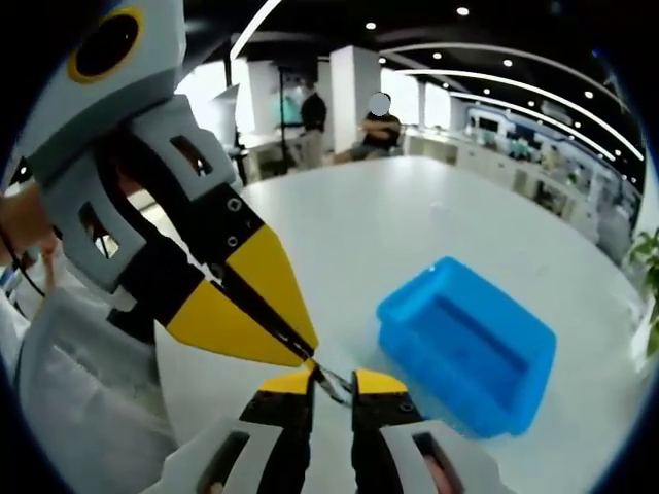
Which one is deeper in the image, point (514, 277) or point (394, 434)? Point (514, 277)
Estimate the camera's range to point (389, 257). 31.9 cm
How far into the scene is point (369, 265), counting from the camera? 30.7 cm
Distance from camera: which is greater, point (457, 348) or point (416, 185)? Point (416, 185)
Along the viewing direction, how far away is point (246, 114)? 270.4 cm
